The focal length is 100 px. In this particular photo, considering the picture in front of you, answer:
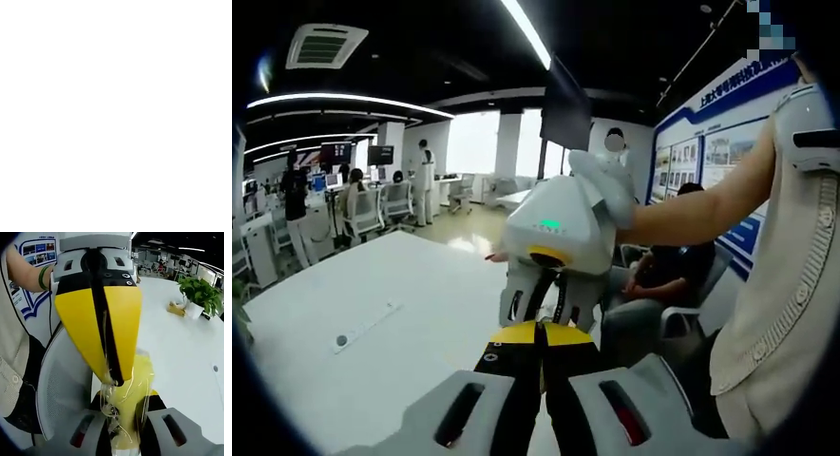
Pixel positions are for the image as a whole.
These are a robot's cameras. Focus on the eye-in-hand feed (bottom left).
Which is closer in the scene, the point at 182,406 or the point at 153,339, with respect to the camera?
the point at 182,406

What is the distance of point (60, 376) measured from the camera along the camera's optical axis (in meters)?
0.282

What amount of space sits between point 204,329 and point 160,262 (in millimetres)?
5832

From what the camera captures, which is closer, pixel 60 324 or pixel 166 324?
pixel 166 324

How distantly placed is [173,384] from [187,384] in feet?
0.223

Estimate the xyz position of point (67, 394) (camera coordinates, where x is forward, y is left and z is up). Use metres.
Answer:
(0.281, 0.159, -0.171)

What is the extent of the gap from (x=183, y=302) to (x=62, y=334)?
77.1 centimetres

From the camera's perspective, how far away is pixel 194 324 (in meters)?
0.498

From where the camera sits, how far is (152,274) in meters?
4.298

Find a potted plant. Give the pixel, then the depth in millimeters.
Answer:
(200, 297), 357 millimeters

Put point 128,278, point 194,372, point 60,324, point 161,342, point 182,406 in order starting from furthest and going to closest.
point 60,324
point 161,342
point 194,372
point 182,406
point 128,278

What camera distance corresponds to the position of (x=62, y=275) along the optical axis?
56 mm

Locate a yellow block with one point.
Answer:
[133,397]

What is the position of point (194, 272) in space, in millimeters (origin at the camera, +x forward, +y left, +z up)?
(2830, -4331, 4066)

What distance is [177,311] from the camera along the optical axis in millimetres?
548

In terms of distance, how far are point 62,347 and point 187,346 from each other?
1.849ft

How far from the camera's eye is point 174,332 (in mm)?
467

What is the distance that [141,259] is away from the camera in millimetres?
3931

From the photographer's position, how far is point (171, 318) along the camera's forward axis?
0.552 m

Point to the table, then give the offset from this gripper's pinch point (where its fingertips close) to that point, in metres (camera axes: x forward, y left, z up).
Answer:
(192, 358), offset (0.224, -0.343, -0.018)
